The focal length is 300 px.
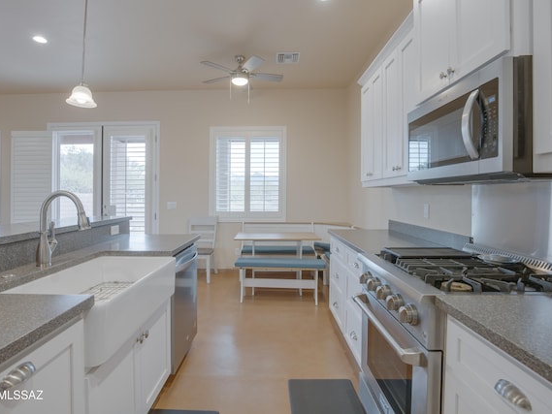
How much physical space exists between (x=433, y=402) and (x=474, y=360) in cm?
29

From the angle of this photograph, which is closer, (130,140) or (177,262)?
(177,262)

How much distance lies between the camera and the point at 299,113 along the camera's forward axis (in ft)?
16.1

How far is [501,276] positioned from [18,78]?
6.06 meters

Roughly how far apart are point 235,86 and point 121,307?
13.9 feet

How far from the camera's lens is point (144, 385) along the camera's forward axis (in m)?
1.48

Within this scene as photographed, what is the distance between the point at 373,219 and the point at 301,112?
2250 mm

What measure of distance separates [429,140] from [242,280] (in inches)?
102

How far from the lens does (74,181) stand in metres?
5.00

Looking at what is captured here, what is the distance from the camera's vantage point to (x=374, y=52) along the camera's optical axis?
362 centimetres

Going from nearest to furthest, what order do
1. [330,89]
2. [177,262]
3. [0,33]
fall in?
1. [177,262]
2. [0,33]
3. [330,89]

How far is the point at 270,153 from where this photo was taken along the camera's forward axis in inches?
194

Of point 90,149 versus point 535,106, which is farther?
point 90,149

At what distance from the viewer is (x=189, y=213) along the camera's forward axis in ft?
16.4

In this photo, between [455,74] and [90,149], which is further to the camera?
[90,149]

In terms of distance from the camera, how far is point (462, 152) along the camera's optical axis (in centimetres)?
132

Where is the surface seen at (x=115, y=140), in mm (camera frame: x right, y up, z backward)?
(-2694, 1125, -4942)

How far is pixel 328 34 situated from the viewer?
3.28 metres

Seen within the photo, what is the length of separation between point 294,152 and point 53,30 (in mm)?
3389

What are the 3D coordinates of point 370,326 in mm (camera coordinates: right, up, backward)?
(512, -651, -1637)

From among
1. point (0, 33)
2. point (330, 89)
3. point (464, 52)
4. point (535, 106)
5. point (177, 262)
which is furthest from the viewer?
point (330, 89)

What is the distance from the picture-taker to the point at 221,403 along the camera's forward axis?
1.79 metres

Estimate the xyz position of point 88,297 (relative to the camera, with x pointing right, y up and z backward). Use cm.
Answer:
(-64, -31, -100)
